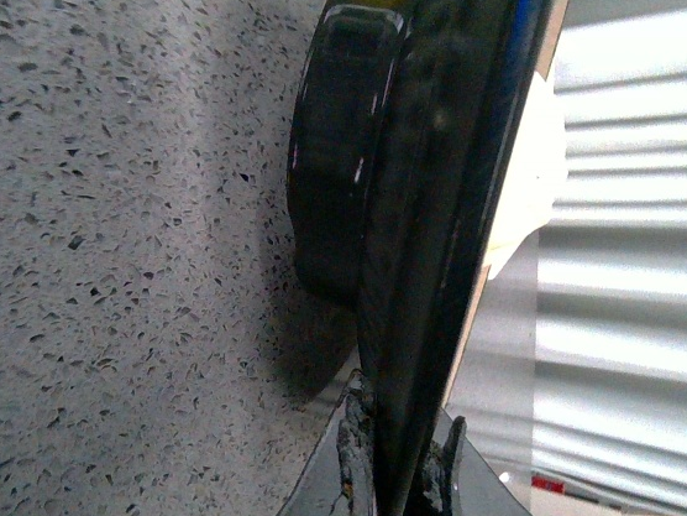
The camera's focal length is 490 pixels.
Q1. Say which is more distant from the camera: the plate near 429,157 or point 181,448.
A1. point 181,448

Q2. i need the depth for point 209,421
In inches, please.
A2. 5.2

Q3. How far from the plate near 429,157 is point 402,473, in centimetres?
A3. 4.5

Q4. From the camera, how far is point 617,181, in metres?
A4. 0.536

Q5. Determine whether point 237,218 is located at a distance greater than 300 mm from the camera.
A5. No

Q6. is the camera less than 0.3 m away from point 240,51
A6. Yes

